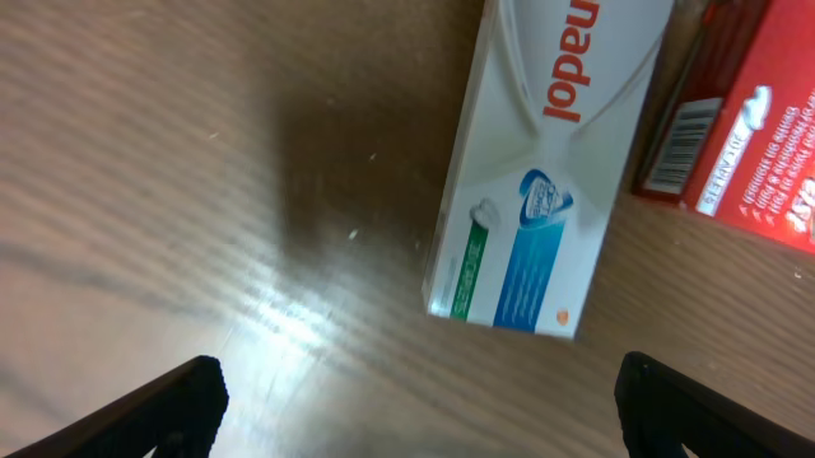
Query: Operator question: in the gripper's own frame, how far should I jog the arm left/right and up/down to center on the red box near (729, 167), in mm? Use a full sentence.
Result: To center the red box near (729, 167) on the tool axis, the gripper moves 97 mm to the right and 35 mm up.
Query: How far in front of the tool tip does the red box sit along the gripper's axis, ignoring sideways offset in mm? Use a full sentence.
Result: Along the tool axis, the red box sits beyond the tool tip by 49 mm.
